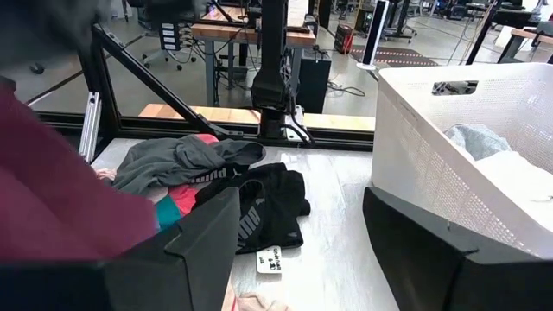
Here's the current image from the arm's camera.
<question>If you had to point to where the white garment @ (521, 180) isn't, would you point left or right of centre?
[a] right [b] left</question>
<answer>b</answer>
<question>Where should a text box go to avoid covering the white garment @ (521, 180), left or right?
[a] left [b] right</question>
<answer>a</answer>
